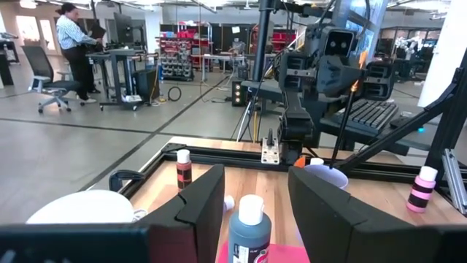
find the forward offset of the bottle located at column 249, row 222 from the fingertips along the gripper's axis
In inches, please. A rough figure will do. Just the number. 4
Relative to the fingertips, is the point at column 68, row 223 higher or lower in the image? lower
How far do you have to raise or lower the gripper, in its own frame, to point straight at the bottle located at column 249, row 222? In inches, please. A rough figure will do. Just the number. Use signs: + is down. 5
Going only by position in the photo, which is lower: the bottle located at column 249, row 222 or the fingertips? the bottle located at column 249, row 222
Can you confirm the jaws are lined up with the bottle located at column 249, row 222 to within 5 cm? nope
